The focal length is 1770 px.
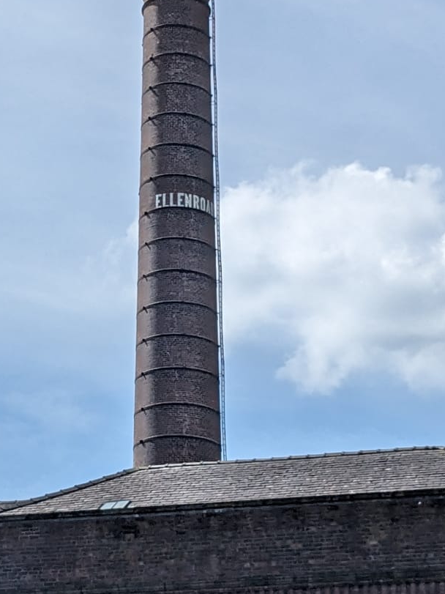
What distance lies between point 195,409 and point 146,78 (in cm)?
964

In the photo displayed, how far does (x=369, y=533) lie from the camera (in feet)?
89.4

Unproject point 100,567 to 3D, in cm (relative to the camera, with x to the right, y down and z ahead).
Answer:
(-194, 431, 2792)

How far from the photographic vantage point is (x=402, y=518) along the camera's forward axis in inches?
1073

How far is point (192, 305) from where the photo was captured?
4502cm

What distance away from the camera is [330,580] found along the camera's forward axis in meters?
27.1

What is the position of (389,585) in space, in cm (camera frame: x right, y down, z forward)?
(255, 440, 2690)

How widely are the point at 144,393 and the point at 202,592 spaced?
17.2 meters

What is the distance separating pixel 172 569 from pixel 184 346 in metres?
17.1

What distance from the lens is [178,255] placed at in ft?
149

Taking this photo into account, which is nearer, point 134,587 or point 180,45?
point 134,587

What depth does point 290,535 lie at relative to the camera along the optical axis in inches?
1082

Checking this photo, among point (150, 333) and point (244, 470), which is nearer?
point (244, 470)

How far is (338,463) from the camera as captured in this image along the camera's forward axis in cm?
3091

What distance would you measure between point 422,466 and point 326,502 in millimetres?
3125

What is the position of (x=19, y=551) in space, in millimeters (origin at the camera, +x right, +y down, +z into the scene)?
(-3290, 4124, 28364)

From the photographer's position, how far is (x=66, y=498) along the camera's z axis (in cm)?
3089

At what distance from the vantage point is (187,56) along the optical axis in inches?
1887

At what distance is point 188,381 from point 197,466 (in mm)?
12021

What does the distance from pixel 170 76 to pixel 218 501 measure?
21009mm

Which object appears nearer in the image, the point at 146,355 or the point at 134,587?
the point at 134,587
